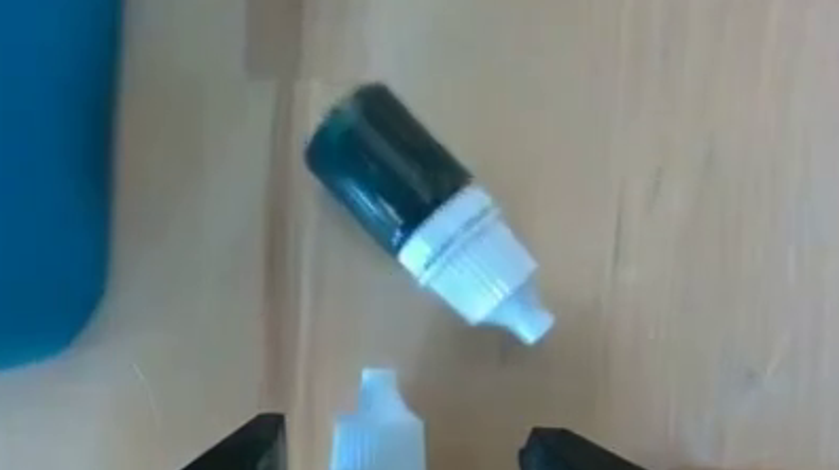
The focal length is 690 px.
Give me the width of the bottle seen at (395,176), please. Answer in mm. Around 19 millimeters
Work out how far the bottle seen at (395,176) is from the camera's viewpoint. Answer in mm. Around 115 millimeters
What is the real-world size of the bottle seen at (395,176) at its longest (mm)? Around 53 millimeters
